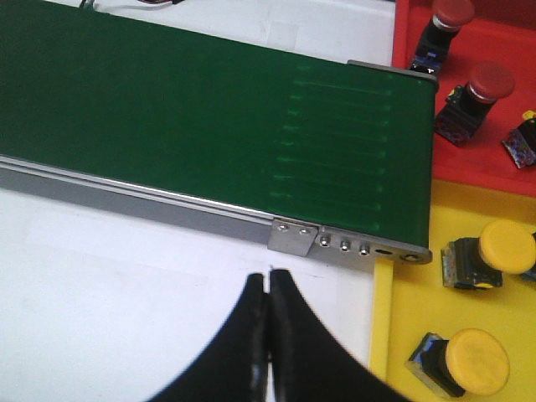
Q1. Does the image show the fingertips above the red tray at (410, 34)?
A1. No.

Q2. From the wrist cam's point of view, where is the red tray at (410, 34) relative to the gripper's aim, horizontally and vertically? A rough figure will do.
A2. 16 cm right and 7 cm up in the gripper's own frame.

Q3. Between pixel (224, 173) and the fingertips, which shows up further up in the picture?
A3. Pixel (224, 173) is further up in the picture.

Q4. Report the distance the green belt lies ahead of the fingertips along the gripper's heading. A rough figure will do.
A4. 22 cm forward.

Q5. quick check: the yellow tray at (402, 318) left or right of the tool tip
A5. The answer is right.

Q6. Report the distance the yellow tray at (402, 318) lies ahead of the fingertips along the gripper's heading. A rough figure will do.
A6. I'd say 18 cm.

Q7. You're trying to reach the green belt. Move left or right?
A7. Looks like left.

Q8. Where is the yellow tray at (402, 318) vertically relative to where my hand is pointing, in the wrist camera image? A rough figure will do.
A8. I'd say 14 cm down.

